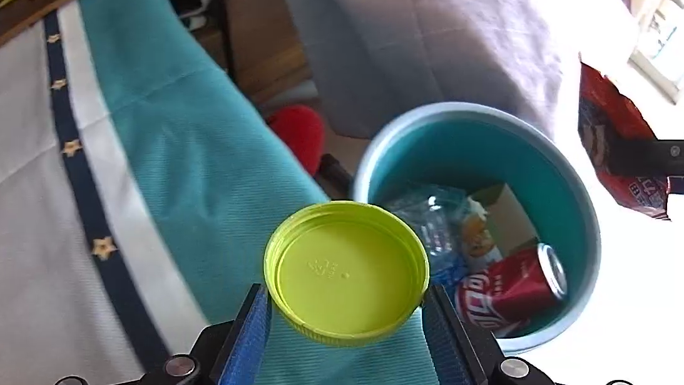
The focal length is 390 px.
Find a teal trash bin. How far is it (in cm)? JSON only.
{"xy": [575, 194], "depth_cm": 33.0}
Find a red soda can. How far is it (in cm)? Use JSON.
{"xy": [512, 291], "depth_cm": 30.0}
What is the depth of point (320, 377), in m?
0.183
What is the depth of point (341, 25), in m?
0.457
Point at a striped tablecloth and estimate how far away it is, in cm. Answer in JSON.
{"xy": [206, 169], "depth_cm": 23.5}
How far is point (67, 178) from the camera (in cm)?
22.0
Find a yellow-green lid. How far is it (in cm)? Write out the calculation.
Position in the image: (347, 272)
Opposite edges: (263, 273), (429, 273)
Apparent size = 429 - 263 = 166 px
True size ≈ 5.5 cm
Depth = focal length · true size / apparent size = 390 · 5.5 / 166 = 12.9 cm
